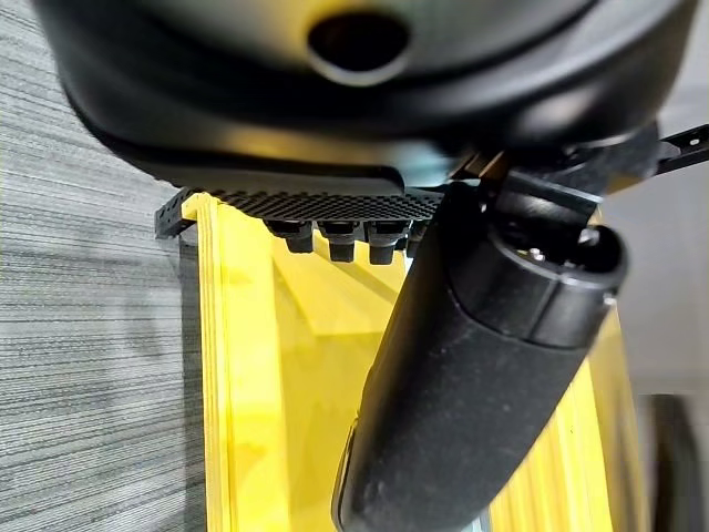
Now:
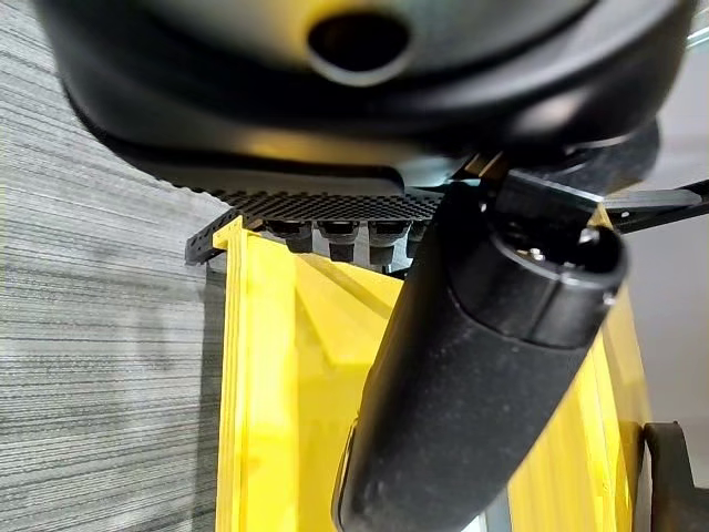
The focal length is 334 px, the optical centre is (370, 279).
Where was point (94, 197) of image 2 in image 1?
[51, 169]
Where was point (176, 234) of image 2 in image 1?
[143, 206]
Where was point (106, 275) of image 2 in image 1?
[72, 252]
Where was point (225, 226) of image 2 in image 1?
[193, 195]
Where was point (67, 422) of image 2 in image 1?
[46, 404]
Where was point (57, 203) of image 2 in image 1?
[10, 177]
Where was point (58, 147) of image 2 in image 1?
[7, 116]
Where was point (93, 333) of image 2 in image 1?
[64, 313]
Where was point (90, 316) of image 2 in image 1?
[59, 296]
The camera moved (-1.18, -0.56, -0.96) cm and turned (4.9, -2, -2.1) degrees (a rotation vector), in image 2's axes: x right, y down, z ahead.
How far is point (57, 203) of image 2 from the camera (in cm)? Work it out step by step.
In image 1: (10, 177)
Lens distortion: too large to triangulate
Depth by eye ≈ 47.9 cm
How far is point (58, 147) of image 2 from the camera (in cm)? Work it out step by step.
In image 1: (7, 116)
Lens distortion: too large to triangulate
Depth by eye ≈ 49.0 cm
